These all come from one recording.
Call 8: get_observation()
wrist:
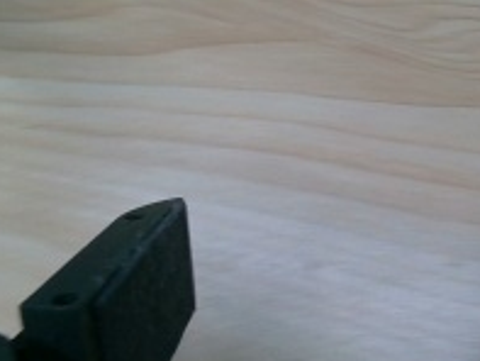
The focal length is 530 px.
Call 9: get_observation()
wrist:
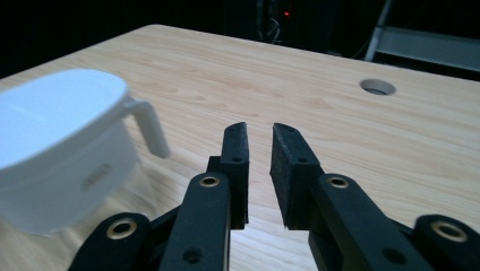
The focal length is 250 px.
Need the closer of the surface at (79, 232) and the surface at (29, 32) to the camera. Pretty sure it's the surface at (79, 232).
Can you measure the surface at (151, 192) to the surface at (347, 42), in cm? I'd say 181.1 cm.
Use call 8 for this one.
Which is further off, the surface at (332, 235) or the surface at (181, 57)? The surface at (181, 57) is further away.
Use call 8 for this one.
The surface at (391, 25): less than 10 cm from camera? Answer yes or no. no
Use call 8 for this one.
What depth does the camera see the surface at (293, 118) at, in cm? Maybe 15.9 cm.
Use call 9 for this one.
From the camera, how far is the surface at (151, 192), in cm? About 23.1 cm.
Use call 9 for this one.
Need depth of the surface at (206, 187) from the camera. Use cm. 6.6 cm.
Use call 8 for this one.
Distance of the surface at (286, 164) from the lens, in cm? Roughly 15.0 cm from the viewpoint.
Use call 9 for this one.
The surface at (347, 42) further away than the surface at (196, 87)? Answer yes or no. yes
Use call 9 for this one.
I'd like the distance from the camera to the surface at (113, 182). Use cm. Its depth is about 15.0 cm.
